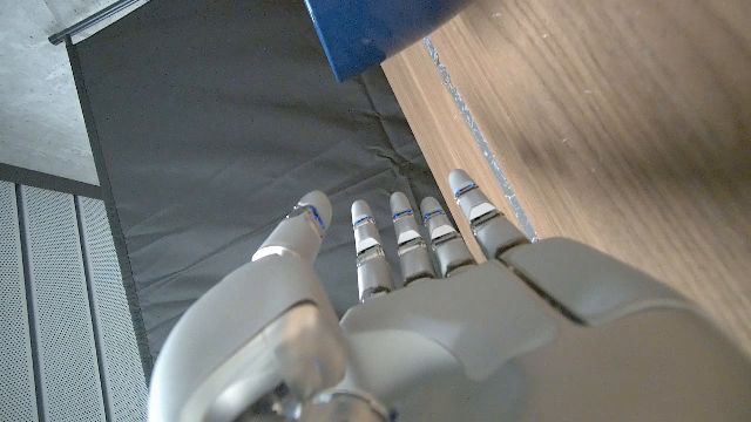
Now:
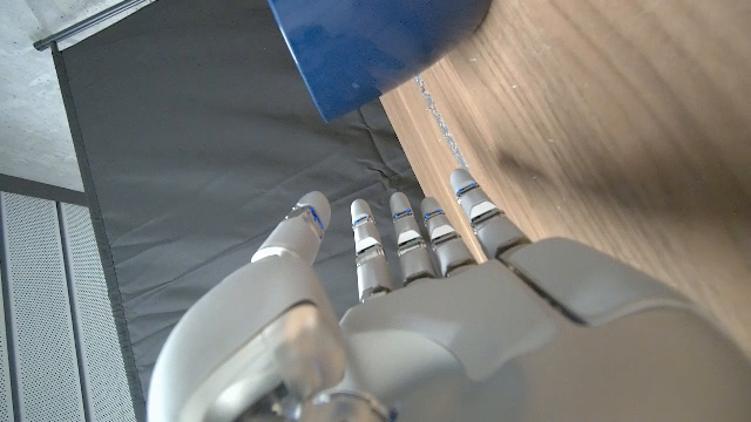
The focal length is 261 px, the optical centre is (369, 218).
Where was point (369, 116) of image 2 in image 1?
[378, 102]
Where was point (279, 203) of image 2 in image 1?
[288, 191]
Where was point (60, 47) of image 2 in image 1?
[74, 40]
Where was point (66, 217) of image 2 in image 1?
[83, 210]
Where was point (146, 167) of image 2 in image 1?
[157, 157]
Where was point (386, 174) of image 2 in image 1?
[396, 161]
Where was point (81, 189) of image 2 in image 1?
[97, 182]
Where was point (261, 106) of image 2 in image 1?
[269, 94]
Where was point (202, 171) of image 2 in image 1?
[212, 161]
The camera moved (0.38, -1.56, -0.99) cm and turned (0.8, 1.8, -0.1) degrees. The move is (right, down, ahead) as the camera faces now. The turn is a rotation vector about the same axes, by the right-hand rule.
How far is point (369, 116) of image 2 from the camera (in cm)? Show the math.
In image 1: (378, 102)
Lens distortion: small, but non-square pixels can throw off triangulation
Depth by eye: about 60.0 cm
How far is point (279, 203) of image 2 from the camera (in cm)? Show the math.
In image 1: (288, 191)
Lens distortion: small
Corrected for the turn = (288, 191) rotated by (-0.8, -1.8, 0.1) degrees = (279, 194)
Disparity in y = 194 - 203 = -9 px, too small to triangulate
Depth by eye: about 61.8 cm
